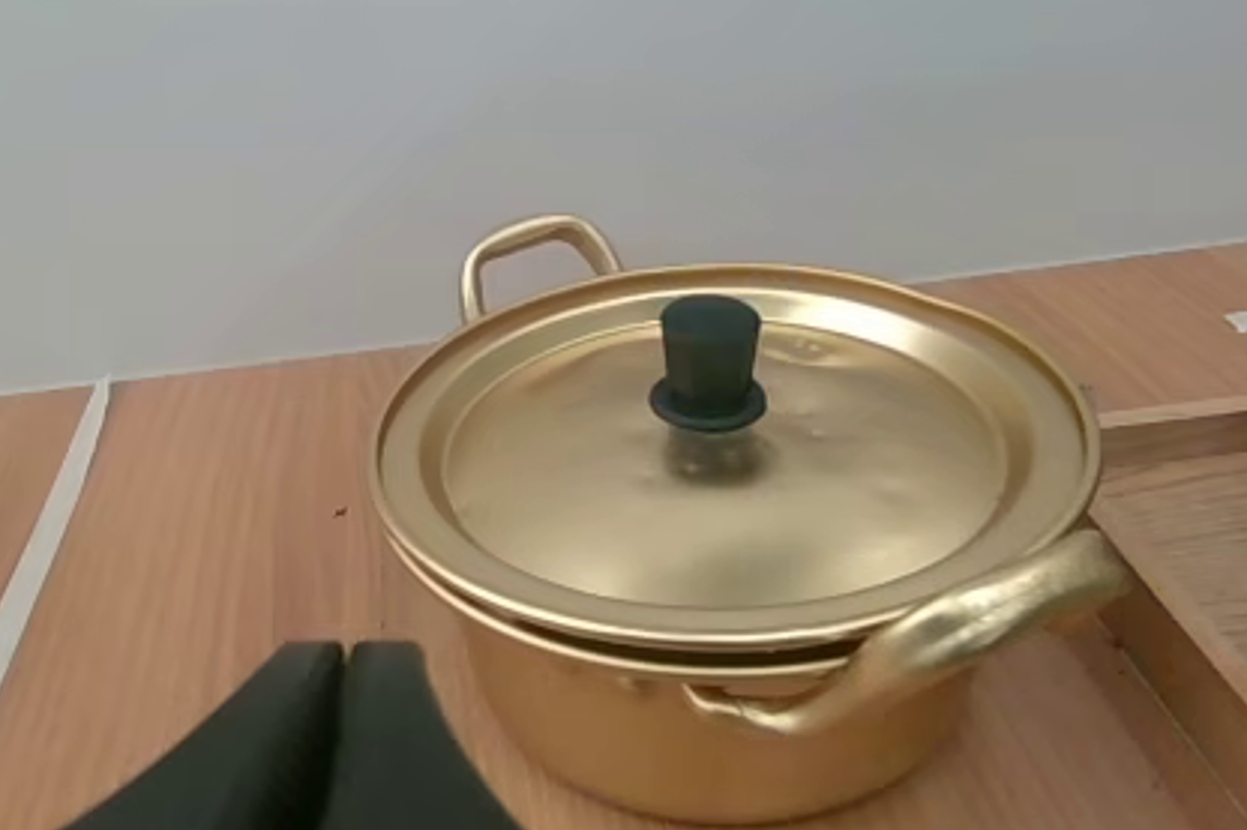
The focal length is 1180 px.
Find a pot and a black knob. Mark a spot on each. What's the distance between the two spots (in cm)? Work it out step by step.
Pot: at (729, 510), depth ≈ 25.4 cm
Black knob: at (708, 391), depth ≈ 27.3 cm
Difference in the image plane ≈ 2.6 cm
Depth difference = 27.3 - 25.4 = 1.9 cm
Distance = √(difference in the image plane² + depth difference²) = √(2.6² + 1.9²) = 3.2 cm
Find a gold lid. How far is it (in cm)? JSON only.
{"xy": [921, 447], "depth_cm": 26.9}
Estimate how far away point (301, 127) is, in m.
0.454
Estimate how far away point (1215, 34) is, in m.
0.451
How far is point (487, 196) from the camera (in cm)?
47.2
